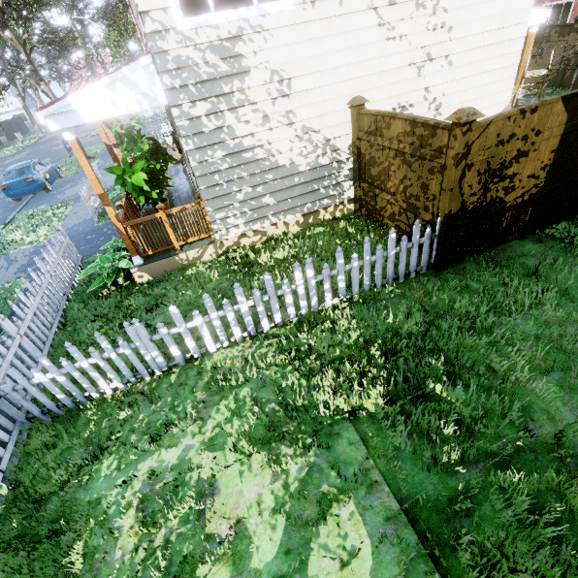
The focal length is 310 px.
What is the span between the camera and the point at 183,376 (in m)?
4.67

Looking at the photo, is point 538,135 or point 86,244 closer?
point 538,135

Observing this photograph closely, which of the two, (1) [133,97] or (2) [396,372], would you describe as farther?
(1) [133,97]

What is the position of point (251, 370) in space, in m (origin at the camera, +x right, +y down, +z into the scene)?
(-0.55, 1.20, 4.53)

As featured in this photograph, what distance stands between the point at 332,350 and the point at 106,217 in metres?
10.2

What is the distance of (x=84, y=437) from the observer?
13.3 feet

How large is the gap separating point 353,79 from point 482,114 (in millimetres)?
3205

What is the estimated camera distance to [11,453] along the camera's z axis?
4222 mm

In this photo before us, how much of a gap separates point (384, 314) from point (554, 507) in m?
2.74

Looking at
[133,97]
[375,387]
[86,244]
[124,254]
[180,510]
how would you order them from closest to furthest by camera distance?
[180,510] → [375,387] → [133,97] → [124,254] → [86,244]

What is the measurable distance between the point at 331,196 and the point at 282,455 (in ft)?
19.3

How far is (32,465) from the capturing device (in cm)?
401

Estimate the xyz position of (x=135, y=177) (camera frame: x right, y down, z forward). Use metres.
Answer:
(-3.68, -2.66, 7.40)

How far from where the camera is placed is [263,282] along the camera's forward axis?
6.10m

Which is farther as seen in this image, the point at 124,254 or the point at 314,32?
the point at 124,254

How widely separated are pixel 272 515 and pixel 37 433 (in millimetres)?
3641

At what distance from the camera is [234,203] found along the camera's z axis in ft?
22.3

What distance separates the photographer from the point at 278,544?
2.90 meters

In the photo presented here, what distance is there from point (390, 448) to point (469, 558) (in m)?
0.99

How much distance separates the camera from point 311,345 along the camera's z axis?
450 centimetres

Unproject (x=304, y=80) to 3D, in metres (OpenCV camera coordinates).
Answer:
(0.29, -4.02, 6.01)

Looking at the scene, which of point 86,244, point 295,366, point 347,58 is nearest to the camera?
point 295,366

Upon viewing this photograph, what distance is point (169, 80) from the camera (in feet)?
17.3
